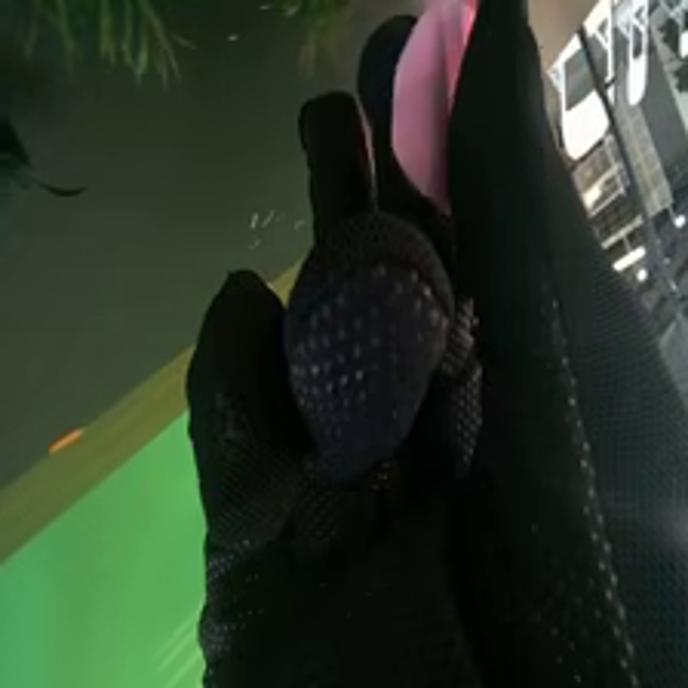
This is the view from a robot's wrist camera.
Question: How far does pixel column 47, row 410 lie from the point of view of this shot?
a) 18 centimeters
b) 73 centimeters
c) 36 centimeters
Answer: a

